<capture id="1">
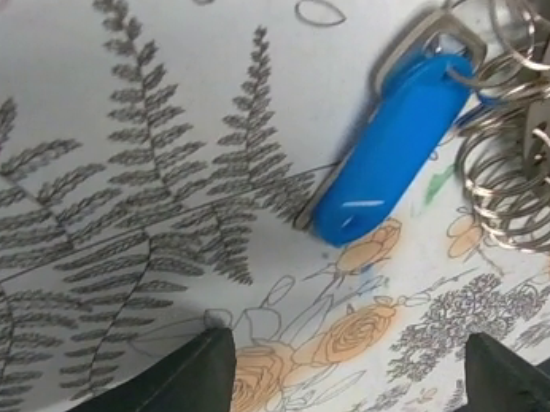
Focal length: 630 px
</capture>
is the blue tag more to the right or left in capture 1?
right
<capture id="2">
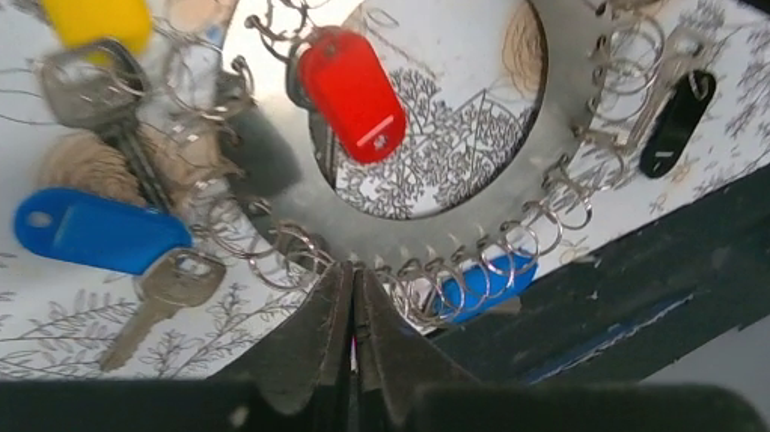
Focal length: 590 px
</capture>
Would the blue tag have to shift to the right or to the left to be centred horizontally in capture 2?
right
